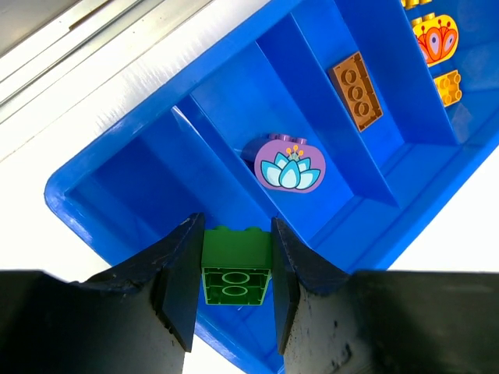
> If you stood in front of the camera, facing it, which way, right or left, would you turn your head to look straight at the blue container seen at (170, 164)?
right
> In a Cartesian frame with y pointing up over the image, would subtracting the y of the purple lego seen at (288, 165) from the y of the green block seen at (236, 260) give a negative or positive number?
negative
